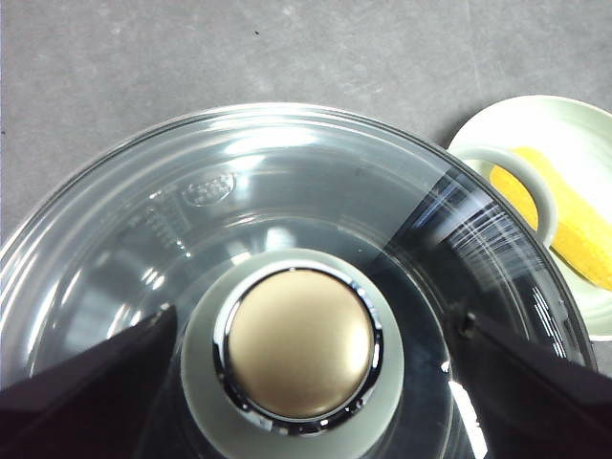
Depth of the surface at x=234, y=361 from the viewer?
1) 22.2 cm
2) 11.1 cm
2) 11.1 cm
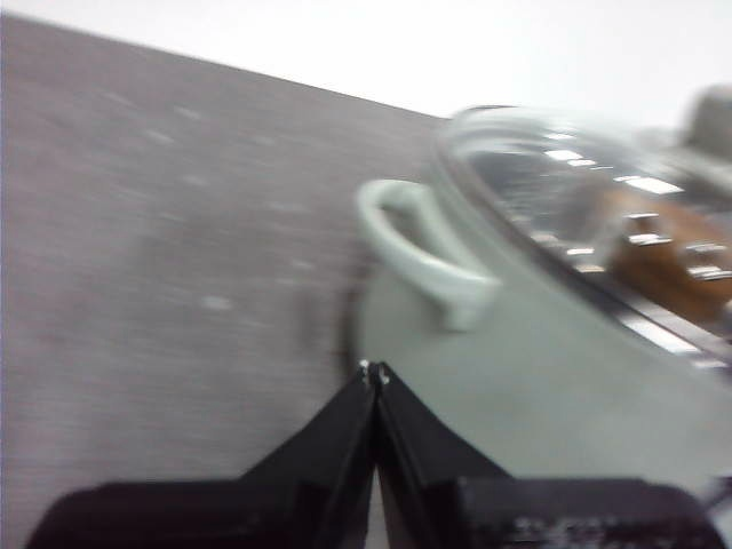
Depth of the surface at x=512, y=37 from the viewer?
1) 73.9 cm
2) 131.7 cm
1) 73.9 cm
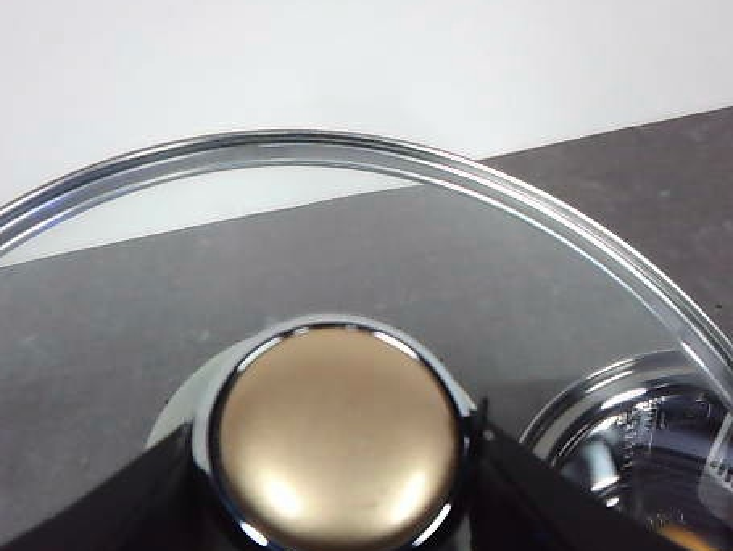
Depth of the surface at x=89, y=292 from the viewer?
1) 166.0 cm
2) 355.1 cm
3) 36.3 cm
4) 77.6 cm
4) 77.6 cm
